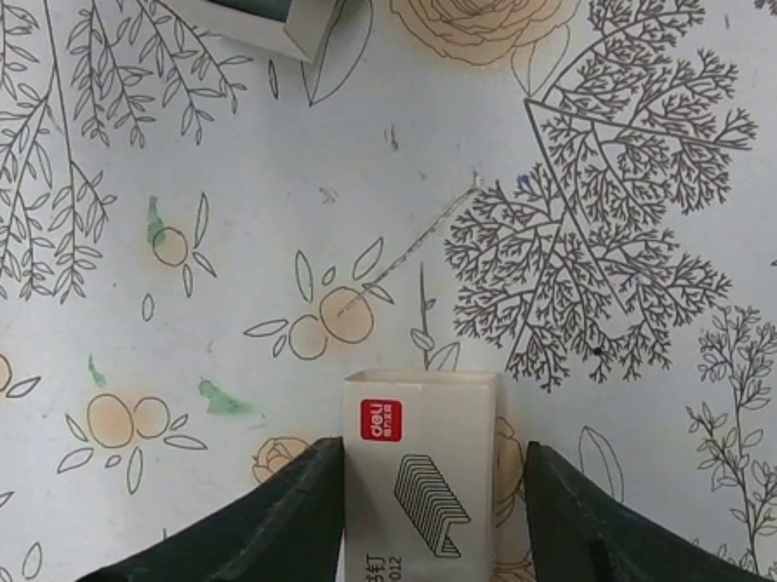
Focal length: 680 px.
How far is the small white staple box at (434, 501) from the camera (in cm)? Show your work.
Physical size ≈ 2.9 cm
Edges: (346, 500), (491, 503)
Size in the image = √((491 − 346)² + (503 − 500)²) = 145 px
Depth = focal length × physical size ÷ size in the image = 680 × 2.9 ÷ 145 = 13.6 cm
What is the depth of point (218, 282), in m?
0.15
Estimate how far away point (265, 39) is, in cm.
13.2
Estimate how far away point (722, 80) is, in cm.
14.0
